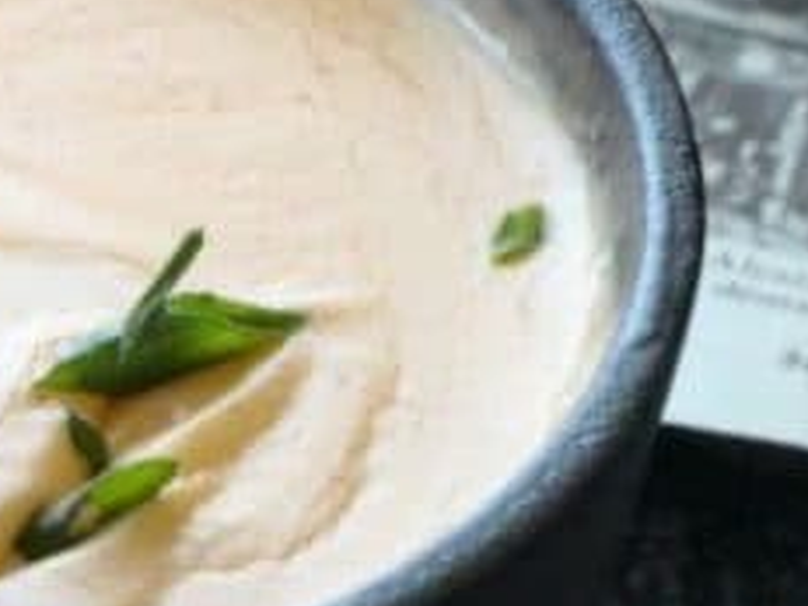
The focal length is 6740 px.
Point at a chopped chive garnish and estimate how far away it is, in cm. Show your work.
Position in the image: (166, 338)
Endpoints: (36, 383), (281, 303)
Size in pixels = sqrt((281 - 36)^2 + (383 - 303)^2) = 258 px
Physical size ≈ 1.4 cm
Depth = focal length * physical size / size in pixels = 6740 * 1.4 / 258 = 36.6 cm
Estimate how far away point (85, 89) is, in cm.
39.3
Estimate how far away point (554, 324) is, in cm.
37.0
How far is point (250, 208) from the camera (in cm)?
38.3
